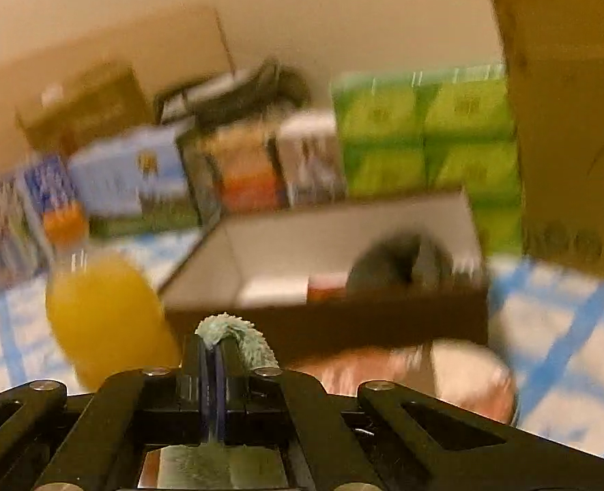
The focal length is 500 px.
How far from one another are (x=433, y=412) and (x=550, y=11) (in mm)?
523

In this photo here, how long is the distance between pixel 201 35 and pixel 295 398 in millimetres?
2049

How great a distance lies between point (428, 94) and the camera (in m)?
0.64

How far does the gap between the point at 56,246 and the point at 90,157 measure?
2.448 feet

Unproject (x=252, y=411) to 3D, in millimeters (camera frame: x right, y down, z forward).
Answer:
(-8, 31, 92)

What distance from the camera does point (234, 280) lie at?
0.73m

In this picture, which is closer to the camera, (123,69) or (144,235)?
(144,235)

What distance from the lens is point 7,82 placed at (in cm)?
149.3

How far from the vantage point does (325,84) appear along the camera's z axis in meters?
1.63

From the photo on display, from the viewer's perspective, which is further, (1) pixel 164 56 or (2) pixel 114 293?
(1) pixel 164 56

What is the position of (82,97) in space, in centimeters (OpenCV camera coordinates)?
(-69.8, -48.0, 149.3)

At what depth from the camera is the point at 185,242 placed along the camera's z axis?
982mm

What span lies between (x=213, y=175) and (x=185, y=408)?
0.89 meters

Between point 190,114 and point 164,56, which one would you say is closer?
point 190,114

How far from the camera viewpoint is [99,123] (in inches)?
55.05

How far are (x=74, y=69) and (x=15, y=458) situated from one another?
1.86 m

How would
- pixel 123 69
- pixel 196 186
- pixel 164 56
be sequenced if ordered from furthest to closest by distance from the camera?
pixel 164 56 > pixel 123 69 > pixel 196 186

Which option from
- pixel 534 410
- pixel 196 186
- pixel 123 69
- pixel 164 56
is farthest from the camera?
pixel 164 56

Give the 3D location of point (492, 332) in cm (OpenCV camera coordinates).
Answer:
(21.2, 9.5, 53.2)

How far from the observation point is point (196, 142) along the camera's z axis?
1.01m

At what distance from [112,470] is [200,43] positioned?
2059mm

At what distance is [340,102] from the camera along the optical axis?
27.95 inches

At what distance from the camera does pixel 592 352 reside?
45.3 cm
